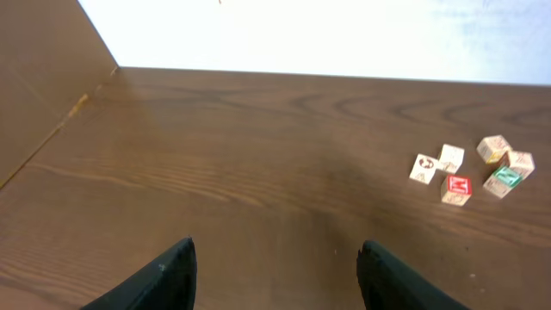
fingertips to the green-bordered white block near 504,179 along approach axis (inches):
10.8
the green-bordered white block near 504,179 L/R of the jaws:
right
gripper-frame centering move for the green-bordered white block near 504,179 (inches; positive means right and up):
(12.8, -5.3)
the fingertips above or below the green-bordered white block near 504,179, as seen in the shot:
below
